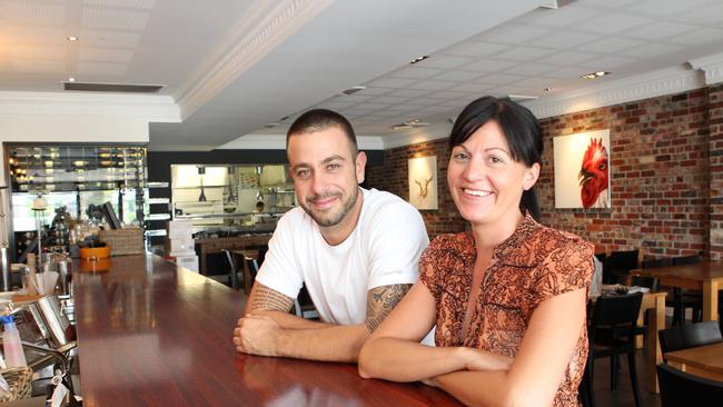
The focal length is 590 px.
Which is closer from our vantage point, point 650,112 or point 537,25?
point 537,25

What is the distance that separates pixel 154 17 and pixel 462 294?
3.91 meters

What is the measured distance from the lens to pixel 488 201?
146cm

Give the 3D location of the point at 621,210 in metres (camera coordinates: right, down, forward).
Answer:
(3.42, 0.10, 7.78)

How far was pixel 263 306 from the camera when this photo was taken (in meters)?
2.07

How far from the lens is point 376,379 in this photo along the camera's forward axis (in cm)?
136

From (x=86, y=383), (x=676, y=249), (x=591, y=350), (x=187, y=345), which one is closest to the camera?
(x=86, y=383)

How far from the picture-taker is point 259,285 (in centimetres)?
214

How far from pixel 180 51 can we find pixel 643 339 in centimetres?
534

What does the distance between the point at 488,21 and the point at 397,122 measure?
6838mm

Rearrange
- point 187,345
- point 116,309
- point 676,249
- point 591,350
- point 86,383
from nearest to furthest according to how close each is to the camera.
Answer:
point 86,383, point 187,345, point 116,309, point 591,350, point 676,249

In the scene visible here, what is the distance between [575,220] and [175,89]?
227 inches

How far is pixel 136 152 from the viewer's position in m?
8.12

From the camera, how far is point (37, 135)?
7.55 meters

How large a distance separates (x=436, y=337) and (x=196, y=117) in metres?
6.63

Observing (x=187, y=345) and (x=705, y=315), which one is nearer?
(x=187, y=345)

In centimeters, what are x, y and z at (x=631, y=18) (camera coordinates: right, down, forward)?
(218, -150, 478)

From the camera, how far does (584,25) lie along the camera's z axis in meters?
4.90

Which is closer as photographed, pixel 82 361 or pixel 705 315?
pixel 82 361

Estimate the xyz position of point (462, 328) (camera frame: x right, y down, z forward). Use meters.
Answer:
(0.26, 0.32, 1.51)

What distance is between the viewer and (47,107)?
7500 millimetres

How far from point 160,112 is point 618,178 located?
6.15 m

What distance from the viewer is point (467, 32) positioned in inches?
163
